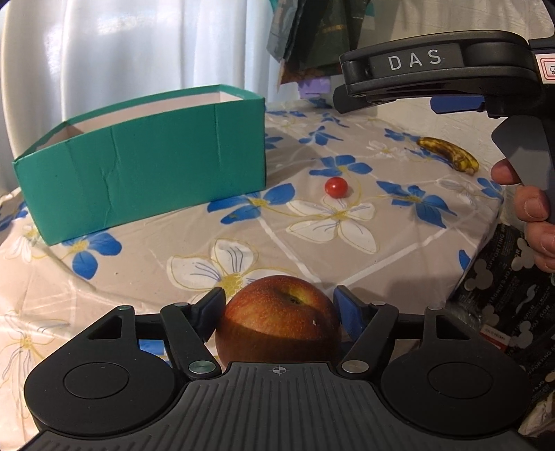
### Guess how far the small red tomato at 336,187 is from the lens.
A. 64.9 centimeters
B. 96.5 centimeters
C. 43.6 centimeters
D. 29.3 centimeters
D

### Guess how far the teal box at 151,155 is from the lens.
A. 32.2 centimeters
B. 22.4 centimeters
B

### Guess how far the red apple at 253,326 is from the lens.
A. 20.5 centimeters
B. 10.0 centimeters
B

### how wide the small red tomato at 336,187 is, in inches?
1.1 inches

